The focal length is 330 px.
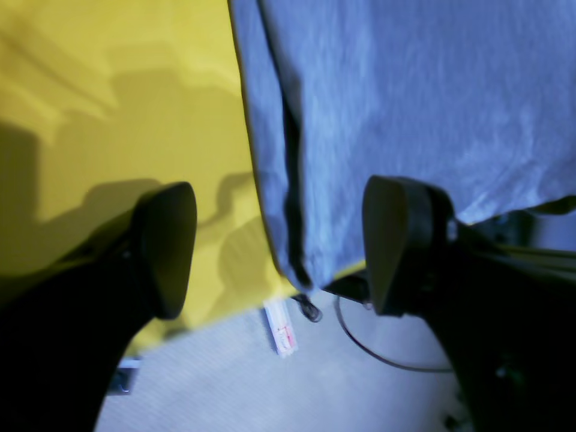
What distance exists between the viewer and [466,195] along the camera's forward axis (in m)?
0.253

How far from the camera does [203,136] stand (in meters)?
0.155

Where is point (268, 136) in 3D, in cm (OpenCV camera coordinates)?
(-1.0, -4.1, 16.9)

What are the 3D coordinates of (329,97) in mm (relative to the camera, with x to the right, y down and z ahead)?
(23, -67, 184)

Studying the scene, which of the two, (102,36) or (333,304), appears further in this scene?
(333,304)

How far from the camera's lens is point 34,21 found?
123 millimetres

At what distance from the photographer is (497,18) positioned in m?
0.270

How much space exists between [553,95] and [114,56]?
0.401 metres

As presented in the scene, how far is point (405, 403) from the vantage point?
1286 mm

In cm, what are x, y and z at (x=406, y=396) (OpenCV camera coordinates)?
(47.2, 72.1, 128.9)

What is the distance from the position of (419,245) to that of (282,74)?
0.423ft

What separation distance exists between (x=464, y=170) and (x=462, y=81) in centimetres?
6.8

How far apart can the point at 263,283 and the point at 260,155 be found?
68 mm

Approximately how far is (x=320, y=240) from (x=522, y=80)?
270 millimetres

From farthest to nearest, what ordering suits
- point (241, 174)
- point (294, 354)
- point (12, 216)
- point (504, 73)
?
1. point (294, 354)
2. point (504, 73)
3. point (241, 174)
4. point (12, 216)

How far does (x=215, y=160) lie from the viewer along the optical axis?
159 millimetres

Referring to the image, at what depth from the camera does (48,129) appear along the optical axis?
0.126 metres

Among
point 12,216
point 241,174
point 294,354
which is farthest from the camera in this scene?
point 294,354

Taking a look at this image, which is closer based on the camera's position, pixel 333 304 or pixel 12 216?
pixel 12 216

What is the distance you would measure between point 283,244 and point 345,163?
2.50 inches

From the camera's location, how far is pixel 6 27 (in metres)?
0.119

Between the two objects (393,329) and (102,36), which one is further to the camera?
(393,329)

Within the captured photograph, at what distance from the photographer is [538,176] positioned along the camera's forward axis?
32.3 centimetres
